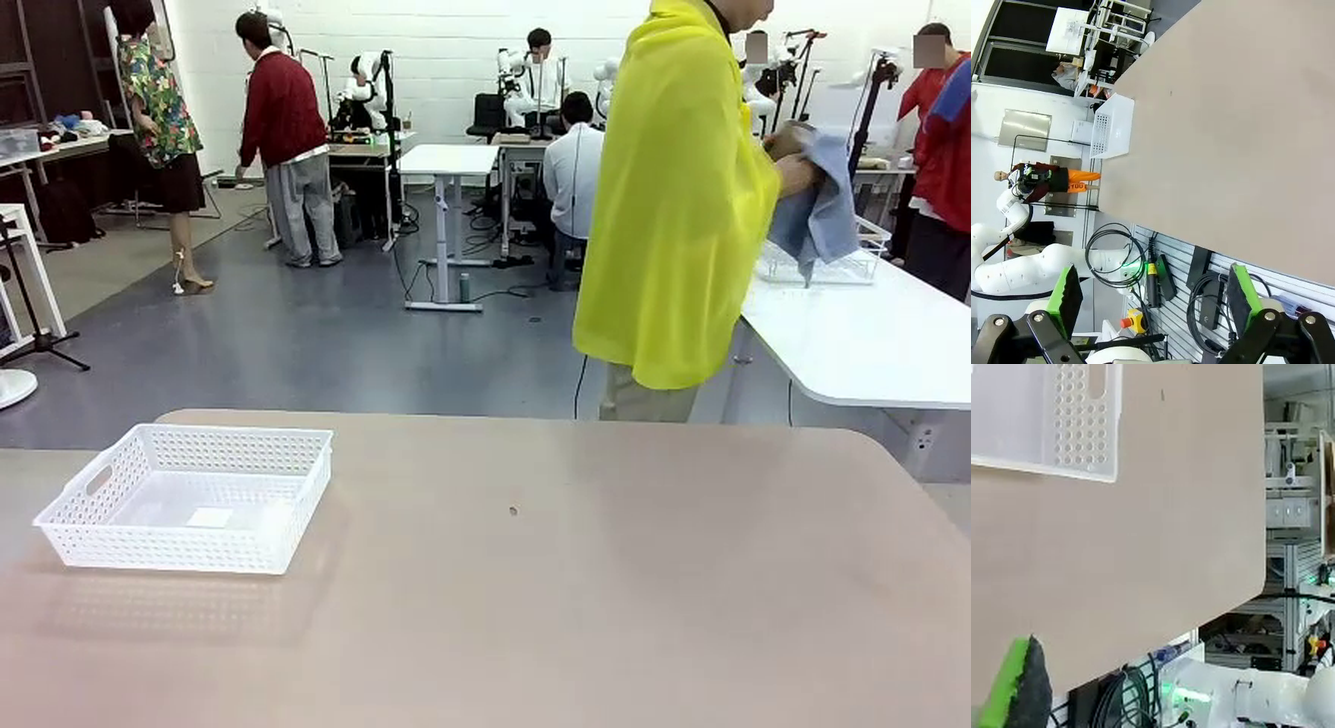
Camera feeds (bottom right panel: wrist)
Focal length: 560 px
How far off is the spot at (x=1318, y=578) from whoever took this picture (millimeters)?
2715 millimetres
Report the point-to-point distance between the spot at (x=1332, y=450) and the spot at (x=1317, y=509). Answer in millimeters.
547 millimetres
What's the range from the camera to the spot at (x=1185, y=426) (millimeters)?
829 millimetres
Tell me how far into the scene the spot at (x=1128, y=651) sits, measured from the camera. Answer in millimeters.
686 millimetres
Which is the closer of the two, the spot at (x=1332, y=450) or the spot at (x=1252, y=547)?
the spot at (x=1252, y=547)
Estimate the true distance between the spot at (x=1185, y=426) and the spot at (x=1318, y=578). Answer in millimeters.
2072 millimetres
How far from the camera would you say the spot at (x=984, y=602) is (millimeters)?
458 millimetres
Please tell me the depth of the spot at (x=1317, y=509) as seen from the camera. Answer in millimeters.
3043 millimetres
